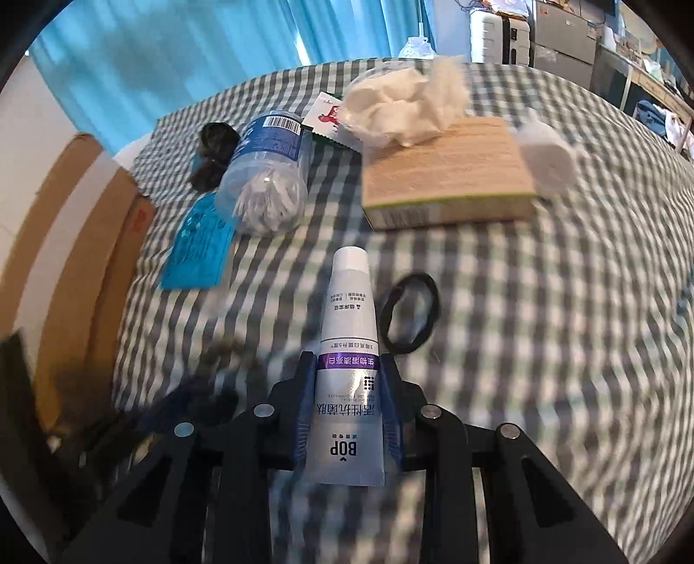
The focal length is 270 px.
Of the two, point (500, 320) and point (153, 275), the one nearest the camera is point (500, 320).
Comparing how far point (206, 175) and point (417, 401) are from the camera, the farther is point (206, 175).
A straight line from point (153, 275) to point (221, 231) would be 86 mm long.
As far as I can tell, point (407, 150) is 147 mm from the camera.
Comparing point (221, 231) with point (244, 344), the object at greater depth is point (221, 231).
